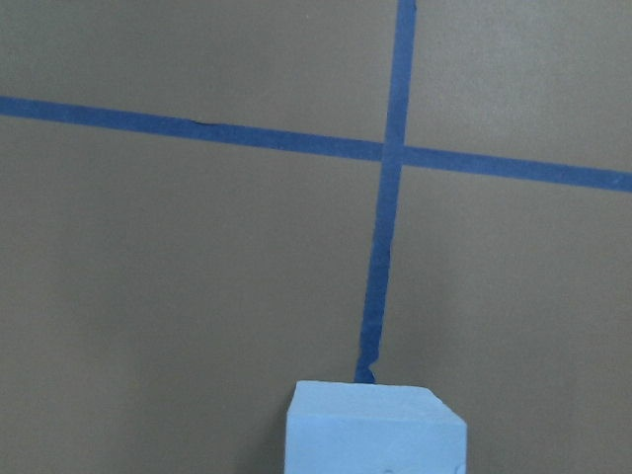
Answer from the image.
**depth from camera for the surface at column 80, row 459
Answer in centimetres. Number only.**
20.8

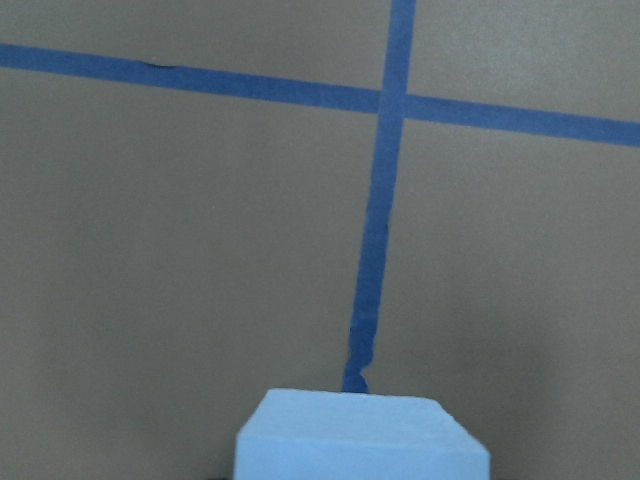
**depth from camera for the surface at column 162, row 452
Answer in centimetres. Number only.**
16.7

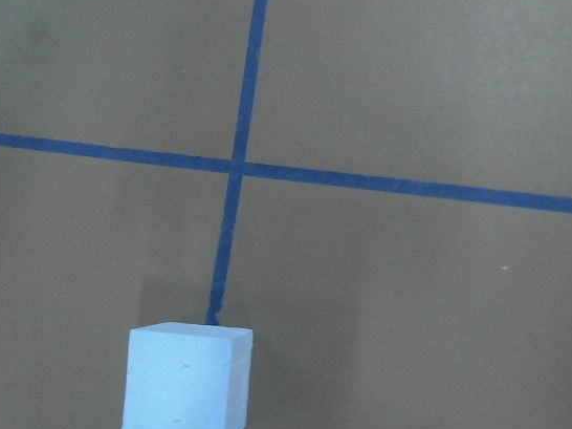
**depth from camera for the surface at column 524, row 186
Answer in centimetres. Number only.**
31.2

